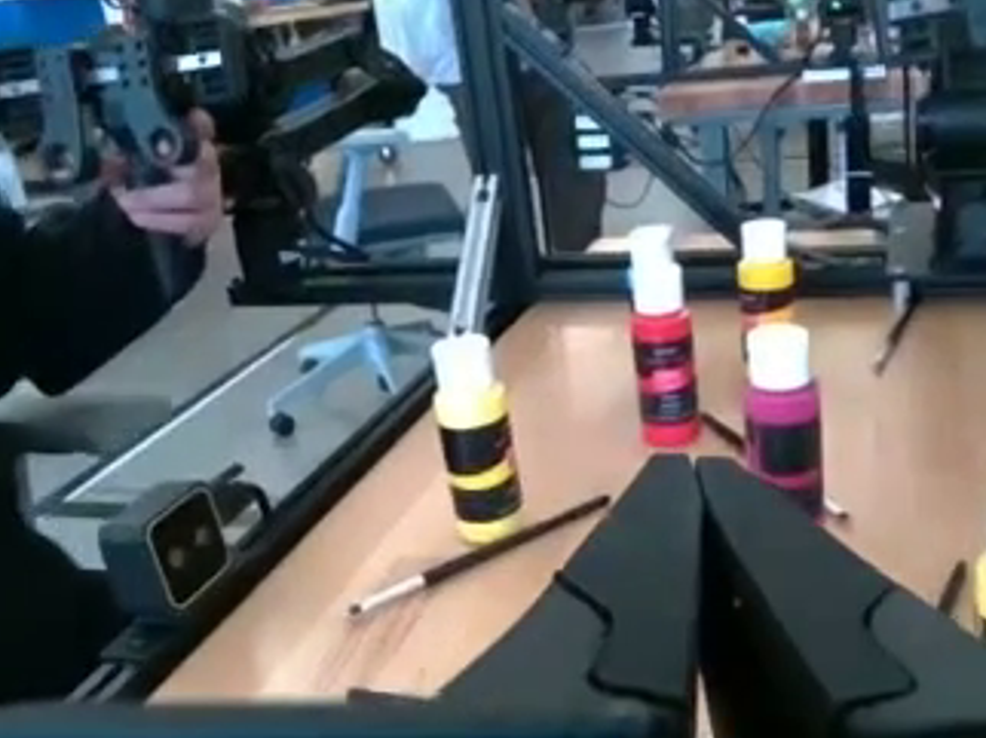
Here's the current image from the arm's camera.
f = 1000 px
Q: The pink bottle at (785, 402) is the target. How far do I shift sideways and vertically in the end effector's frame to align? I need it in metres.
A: 0.065 metres to the right / 0.124 metres down.
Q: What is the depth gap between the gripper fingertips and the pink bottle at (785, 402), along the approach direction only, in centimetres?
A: Roughly 29.4 centimetres.
